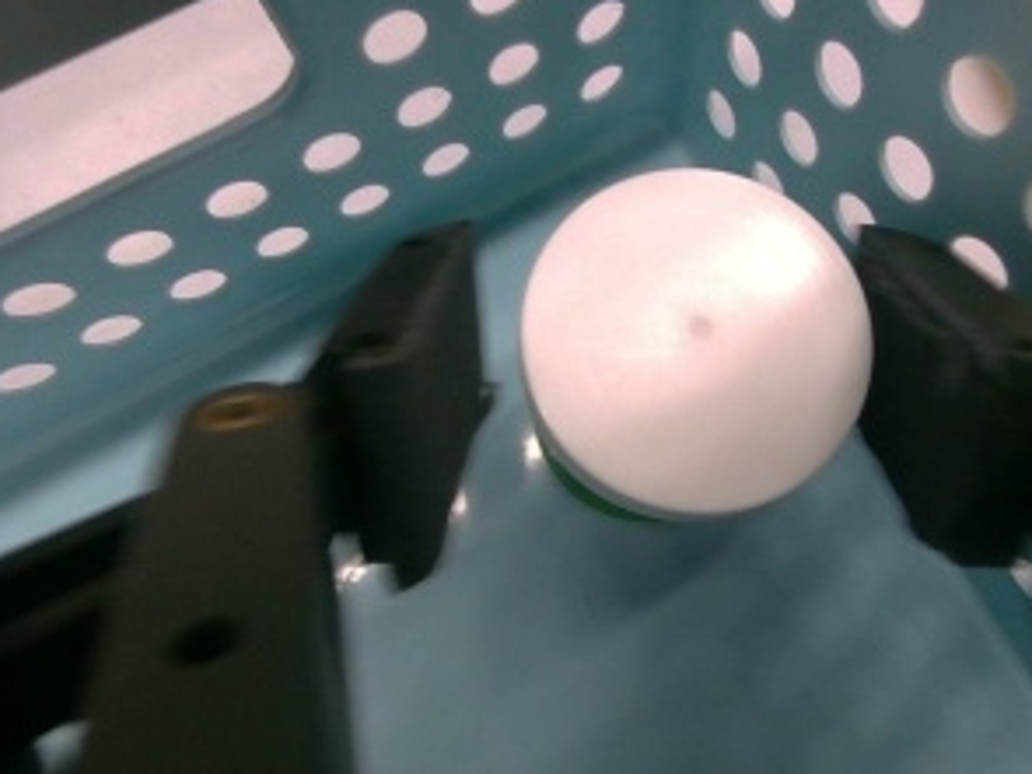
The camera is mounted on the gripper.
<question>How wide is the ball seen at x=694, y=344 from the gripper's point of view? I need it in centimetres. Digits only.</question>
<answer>3.8</answer>
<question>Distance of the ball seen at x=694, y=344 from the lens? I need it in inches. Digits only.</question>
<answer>3.1</answer>
